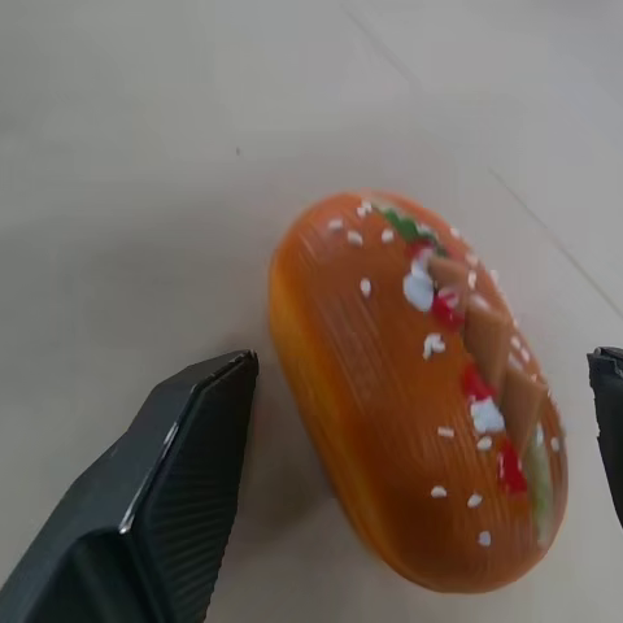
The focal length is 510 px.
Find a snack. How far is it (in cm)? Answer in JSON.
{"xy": [415, 397], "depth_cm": 8.2}
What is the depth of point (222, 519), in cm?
7.7
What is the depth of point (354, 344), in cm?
8.6
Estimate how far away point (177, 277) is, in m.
0.104
